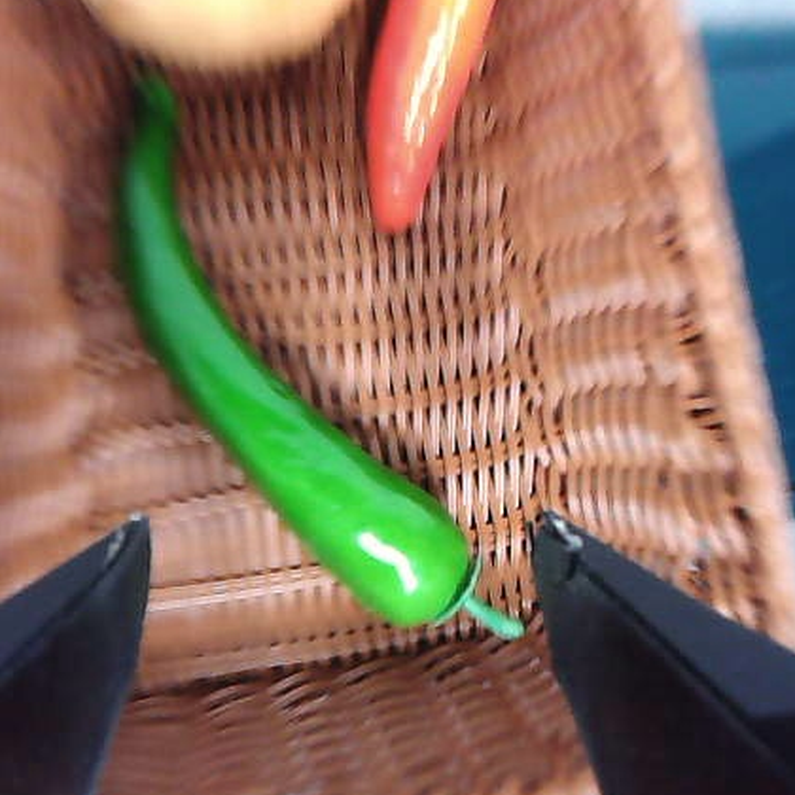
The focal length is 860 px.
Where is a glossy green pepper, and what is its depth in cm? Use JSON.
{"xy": [275, 426], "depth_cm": 21.6}
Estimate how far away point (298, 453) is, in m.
0.214
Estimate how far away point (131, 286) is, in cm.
23.1
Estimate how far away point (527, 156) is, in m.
0.259
